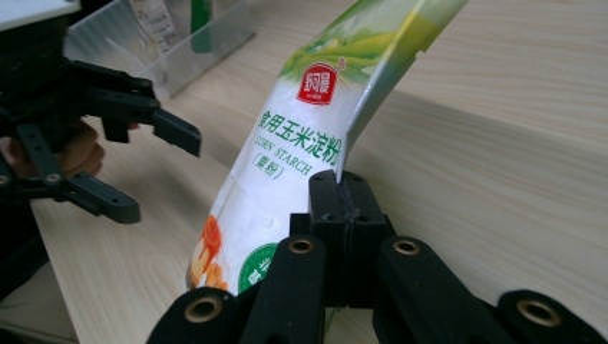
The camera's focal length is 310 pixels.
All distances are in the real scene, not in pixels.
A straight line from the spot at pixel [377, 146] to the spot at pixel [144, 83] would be nineteen centimetres long.
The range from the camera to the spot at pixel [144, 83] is twenty-four centimetres.
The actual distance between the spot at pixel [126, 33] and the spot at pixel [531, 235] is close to fifty-three centimetres.
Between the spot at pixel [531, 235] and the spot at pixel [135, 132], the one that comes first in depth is the spot at pixel [531, 235].
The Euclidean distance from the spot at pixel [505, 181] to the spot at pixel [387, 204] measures eight centimetres.
